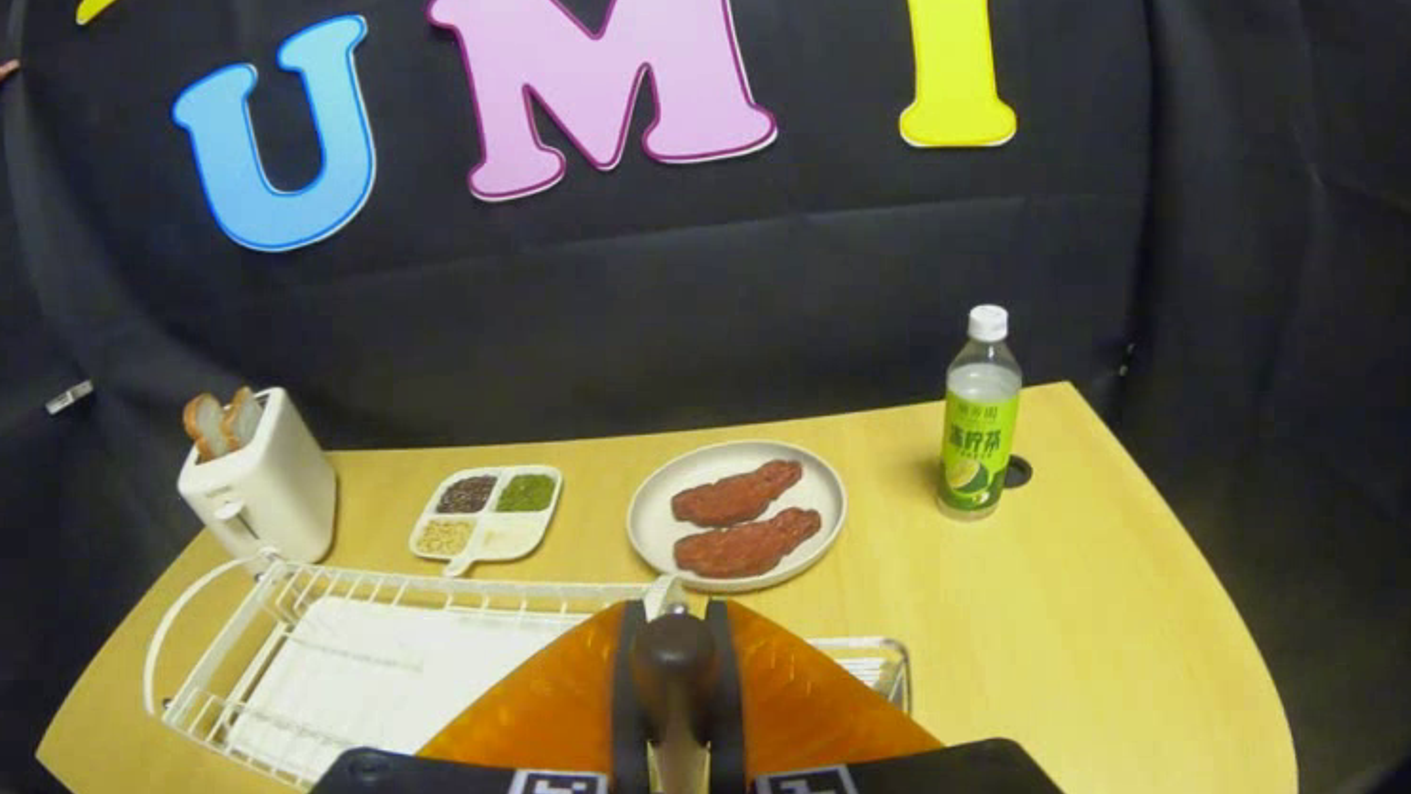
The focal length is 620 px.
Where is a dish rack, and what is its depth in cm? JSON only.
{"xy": [350, 656], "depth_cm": 43.2}
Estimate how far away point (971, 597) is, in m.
0.403
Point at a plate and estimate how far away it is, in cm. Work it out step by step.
Pixel: (737, 456)
Opposite edges: (627, 516), (844, 516)
Span in the image = 844 - 627 = 217 px
True span ~ 19.5 cm
Distance = focal length * true span / span in the image = 620 * 19.5 / 217 = 55.7 cm
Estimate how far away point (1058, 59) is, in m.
0.574
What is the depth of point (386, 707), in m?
0.379
